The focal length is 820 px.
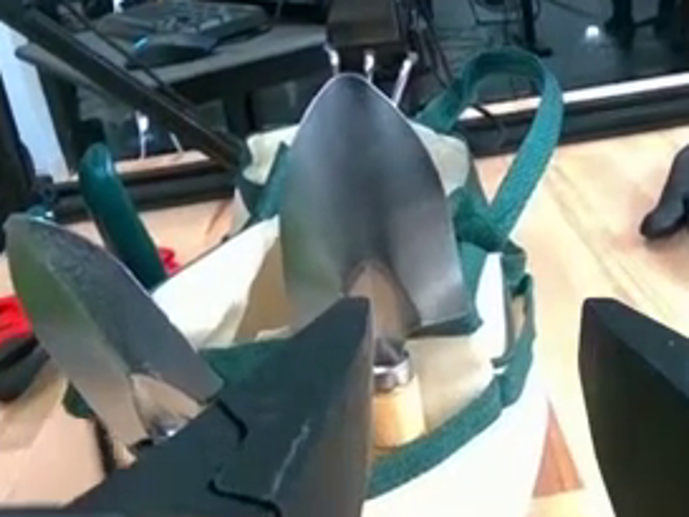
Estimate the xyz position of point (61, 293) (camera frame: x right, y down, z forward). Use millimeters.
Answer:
(-67, 8, 205)

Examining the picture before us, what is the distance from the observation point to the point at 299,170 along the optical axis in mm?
197

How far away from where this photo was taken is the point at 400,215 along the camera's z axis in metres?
0.194

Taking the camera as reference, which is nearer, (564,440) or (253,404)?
(253,404)

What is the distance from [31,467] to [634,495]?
1.341 feet

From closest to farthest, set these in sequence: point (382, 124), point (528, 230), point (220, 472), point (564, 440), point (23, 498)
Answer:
point (220, 472)
point (382, 124)
point (564, 440)
point (23, 498)
point (528, 230)

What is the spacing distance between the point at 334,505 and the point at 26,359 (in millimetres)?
485

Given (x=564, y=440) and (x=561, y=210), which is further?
(x=561, y=210)

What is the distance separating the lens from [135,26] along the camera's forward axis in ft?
4.542

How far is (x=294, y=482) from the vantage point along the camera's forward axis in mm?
65

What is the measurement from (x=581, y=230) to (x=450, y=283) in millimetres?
407

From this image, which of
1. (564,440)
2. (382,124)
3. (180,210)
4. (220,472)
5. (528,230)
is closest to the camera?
(220,472)

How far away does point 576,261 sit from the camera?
54.1 cm

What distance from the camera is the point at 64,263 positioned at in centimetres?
20.2

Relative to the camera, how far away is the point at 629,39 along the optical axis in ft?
11.963

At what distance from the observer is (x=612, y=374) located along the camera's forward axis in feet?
0.300

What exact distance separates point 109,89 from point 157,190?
0.104m

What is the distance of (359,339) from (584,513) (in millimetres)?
278

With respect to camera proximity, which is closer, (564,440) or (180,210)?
(564,440)

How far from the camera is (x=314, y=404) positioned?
7.6 centimetres

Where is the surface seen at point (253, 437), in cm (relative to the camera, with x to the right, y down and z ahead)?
(-0.7, 1.5, 7.0)

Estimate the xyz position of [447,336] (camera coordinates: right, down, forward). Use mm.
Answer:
(27, 20, 209)
